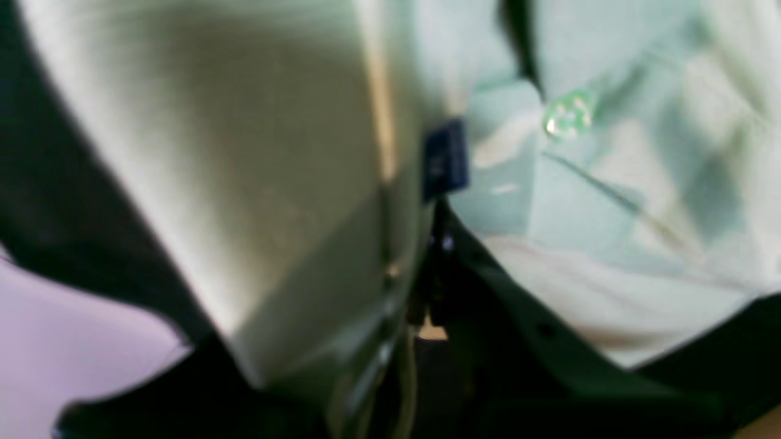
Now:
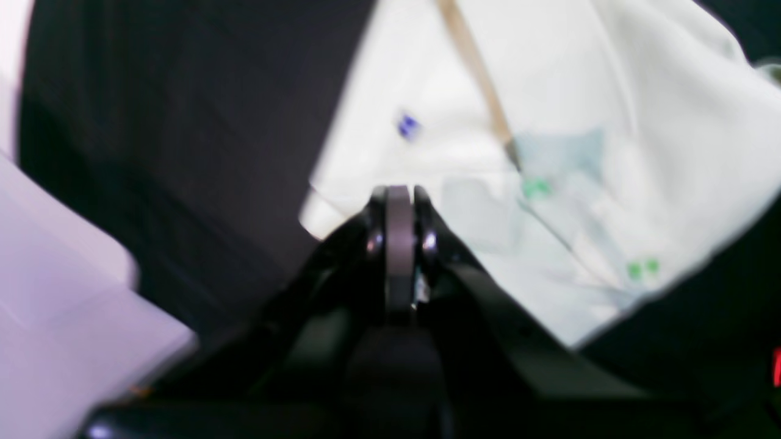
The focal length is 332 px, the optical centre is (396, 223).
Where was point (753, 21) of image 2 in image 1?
out of view
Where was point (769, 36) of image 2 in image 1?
out of view
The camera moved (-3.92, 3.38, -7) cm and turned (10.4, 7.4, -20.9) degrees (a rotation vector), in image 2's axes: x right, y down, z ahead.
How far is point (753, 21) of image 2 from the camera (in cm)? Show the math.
Match in image 1: out of view, so can't triangulate
Depth ≈ 16.9 cm
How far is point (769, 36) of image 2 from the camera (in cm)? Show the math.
Match in image 1: out of view, so can't triangulate
Depth ≈ 16.9 cm
